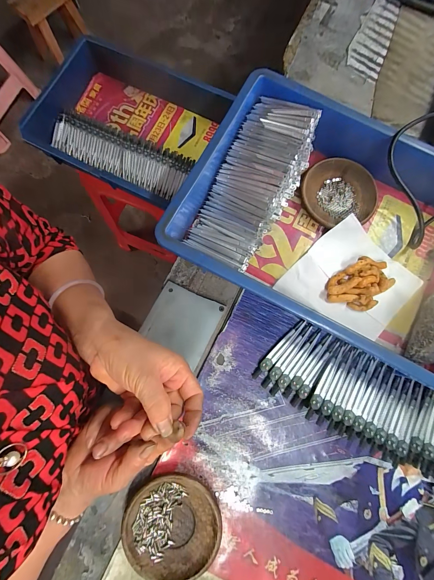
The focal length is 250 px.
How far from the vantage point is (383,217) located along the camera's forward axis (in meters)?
0.383

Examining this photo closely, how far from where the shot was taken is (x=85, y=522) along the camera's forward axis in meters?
0.310

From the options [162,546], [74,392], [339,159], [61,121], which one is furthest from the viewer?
[61,121]

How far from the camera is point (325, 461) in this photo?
327 millimetres

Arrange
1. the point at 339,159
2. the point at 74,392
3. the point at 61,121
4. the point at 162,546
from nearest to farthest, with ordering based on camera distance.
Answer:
1. the point at 74,392
2. the point at 162,546
3. the point at 339,159
4. the point at 61,121

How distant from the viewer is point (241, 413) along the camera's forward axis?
0.338 metres

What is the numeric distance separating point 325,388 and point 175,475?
0.722 ft

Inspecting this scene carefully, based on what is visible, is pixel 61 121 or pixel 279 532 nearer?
pixel 279 532

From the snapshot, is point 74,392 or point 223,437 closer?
point 74,392

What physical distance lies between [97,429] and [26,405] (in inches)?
3.25

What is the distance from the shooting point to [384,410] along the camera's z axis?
328 millimetres

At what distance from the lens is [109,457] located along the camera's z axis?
0.248 metres

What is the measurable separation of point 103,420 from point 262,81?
463 mm

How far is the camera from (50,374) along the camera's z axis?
0.216m

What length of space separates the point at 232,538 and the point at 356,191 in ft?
1.656

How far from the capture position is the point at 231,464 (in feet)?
1.062

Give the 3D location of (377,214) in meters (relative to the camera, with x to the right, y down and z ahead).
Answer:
(0.247, -0.116, 0.383)

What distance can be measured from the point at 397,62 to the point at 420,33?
0.265 ft

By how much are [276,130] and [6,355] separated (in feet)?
1.269

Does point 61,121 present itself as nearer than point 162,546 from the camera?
No

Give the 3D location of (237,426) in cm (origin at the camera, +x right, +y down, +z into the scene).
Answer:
(2.8, 18.3, 33.4)

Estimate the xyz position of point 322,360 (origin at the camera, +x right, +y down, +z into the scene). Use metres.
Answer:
(0.147, 0.097, 0.347)

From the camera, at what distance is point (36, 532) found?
206 mm
